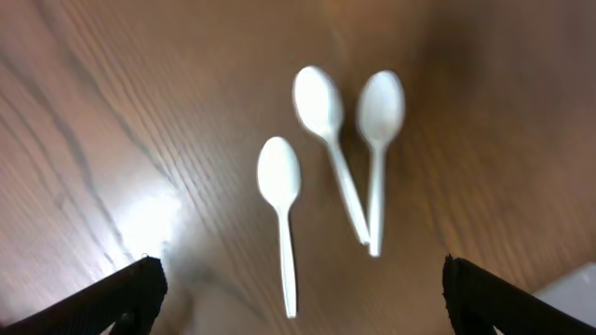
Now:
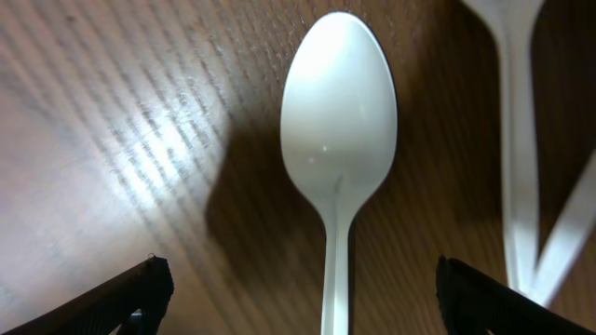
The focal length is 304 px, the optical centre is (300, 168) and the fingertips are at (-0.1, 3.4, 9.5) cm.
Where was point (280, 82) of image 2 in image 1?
[257, 161]
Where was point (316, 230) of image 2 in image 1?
[273, 216]
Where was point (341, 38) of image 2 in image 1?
[278, 146]
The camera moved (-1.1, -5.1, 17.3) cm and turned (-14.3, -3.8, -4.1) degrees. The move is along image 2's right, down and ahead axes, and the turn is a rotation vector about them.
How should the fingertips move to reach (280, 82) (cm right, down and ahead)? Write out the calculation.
Match in image 1: (257, 161)
Lens distortion: small
With the camera's turn undone = (257, 161) rotated by (14.3, 3.8, 4.1) degrees = (280, 81)
Parallax in y = 81 - 82 = -1 px, too small to triangulate
Depth by eye ≈ 9.5 cm
Right of the camera = (x - centre x) × depth / focal length = (280 - 300) × 9.5 / 304 = -0.6 cm
Down from the camera = (y - centre y) × depth / focal length = (82 - 168) × 9.5 / 304 = -2.7 cm
Offset = (right, down, depth) - fingertips = (-0.6, -2.7, 9.5) - (-0.1, 3.4, 9.5) = (-0.5, -6.1, 0.0) cm
Would the fingertips close on that exact spot? no
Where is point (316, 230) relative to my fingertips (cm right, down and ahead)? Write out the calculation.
Match in image 1: (273, 216)
Lens distortion: small
With the camera's turn undone = (273, 216) rotated by (14.3, 3.8, 4.1) degrees = (293, 138)
Parallax in y = 138 - 230 = -92 px
Pixels from centre = 138 - 168 = -30 px
Depth = (focal length × move down - pixels from centre × move ahead) / parallax = (304 × (-5.1) - (-30) × 17.3) / (-92) = (-1550.4 - (-519)) / (-92) = -1031.4 / (-92) = 11.2 cm
Right of the camera = (x - centre x) × depth / focal length = (316 - 300) × 11.2 / 304 = 0.6 cm
Down from the camera = (y - centre y) × depth / focal length = (230 - 168) × 11.2 / 304 = 2.3 cm
Offset = (right, down, depth) - fingertips = (0.6, 2.3, 11.2) - (-0.1, 3.4, 9.5) = (0.7, -1.1, 1.7) cm
Would the fingertips close on that exact spot? no
